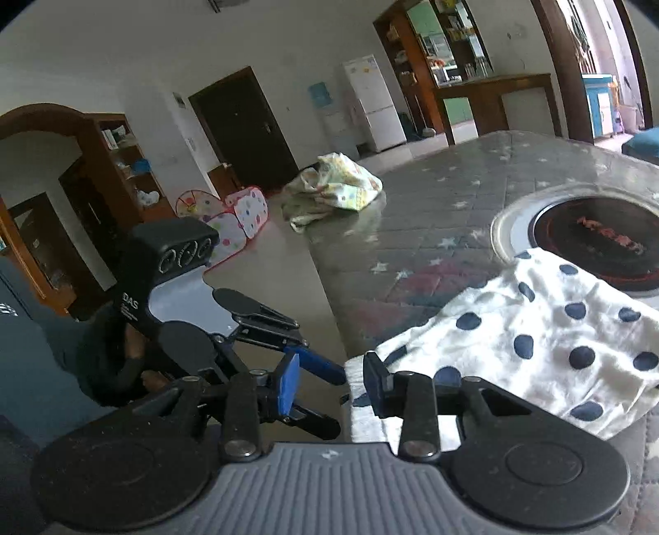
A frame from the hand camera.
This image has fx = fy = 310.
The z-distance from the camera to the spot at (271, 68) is 3.5 m.
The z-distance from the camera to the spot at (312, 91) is 3.7 m.
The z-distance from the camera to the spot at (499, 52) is 1.6 m.
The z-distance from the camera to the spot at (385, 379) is 0.1 m.
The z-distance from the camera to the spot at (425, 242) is 0.4 m.
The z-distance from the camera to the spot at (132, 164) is 2.9 m.
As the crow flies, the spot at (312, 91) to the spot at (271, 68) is 0.7 m.
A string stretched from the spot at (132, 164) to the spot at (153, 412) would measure 4.0 m.
